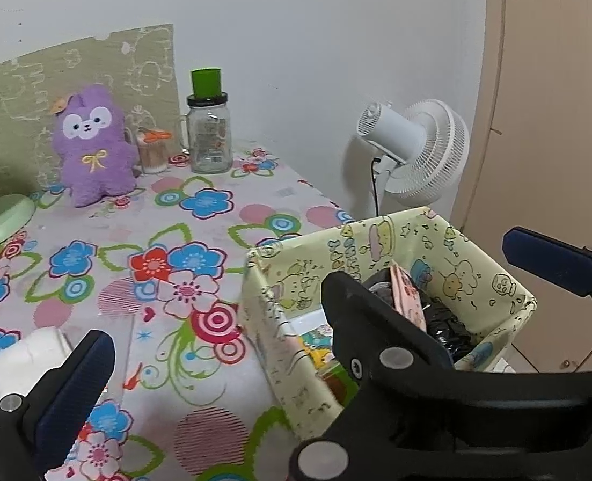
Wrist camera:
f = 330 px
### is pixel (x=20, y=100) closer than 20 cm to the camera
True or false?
false

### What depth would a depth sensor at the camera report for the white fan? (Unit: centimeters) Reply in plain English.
The white fan has a depth from the camera of 74.4 cm.

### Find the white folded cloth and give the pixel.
(x=31, y=358)

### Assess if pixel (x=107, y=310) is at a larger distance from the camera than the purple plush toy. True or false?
false

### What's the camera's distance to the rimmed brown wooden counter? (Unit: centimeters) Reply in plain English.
No rimmed brown wooden counter in view, so I can't say.

